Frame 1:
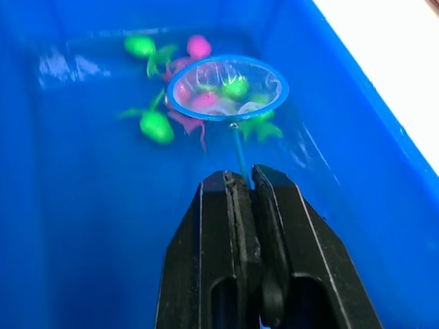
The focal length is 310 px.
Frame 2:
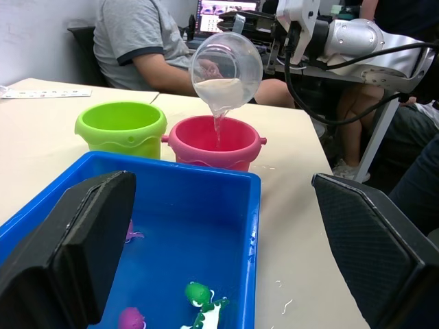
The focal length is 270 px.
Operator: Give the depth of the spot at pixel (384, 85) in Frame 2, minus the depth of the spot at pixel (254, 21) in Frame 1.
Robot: 5 inches
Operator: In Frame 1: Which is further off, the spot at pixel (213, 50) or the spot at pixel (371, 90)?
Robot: The spot at pixel (213, 50)
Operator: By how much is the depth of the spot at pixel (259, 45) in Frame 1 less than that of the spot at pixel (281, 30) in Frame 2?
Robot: 4 inches
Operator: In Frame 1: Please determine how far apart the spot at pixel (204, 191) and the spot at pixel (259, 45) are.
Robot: About 8 inches
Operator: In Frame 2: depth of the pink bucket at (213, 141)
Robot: About 16 inches
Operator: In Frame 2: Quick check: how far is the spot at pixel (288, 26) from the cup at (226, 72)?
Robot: About 4 inches
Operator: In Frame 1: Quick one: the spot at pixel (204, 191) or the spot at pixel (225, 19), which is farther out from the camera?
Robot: The spot at pixel (225, 19)
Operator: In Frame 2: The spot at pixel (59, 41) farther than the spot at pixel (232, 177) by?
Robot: About 22 inches
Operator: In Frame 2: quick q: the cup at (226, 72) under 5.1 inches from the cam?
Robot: No
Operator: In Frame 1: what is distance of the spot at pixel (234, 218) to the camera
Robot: About 3 inches
